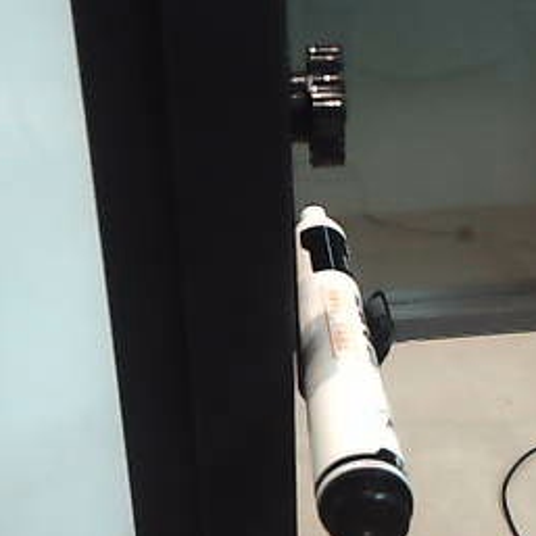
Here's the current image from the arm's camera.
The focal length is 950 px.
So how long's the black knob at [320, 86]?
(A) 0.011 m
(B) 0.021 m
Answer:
B
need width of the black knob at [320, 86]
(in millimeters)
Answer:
10 mm
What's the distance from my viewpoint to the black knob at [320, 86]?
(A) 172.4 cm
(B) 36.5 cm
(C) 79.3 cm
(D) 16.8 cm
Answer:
D
